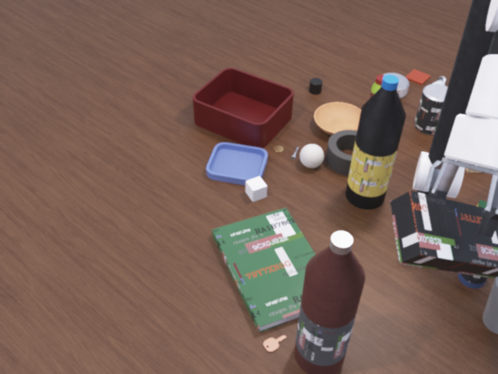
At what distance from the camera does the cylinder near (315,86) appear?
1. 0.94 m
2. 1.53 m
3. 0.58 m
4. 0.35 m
2
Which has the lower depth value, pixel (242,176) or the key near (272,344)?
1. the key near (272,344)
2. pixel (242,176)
1
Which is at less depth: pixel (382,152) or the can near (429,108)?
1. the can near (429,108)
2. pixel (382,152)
2
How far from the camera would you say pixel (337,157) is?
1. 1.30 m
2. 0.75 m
1
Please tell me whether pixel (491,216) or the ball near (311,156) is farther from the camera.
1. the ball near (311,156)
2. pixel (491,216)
1
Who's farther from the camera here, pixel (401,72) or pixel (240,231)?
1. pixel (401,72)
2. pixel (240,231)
1
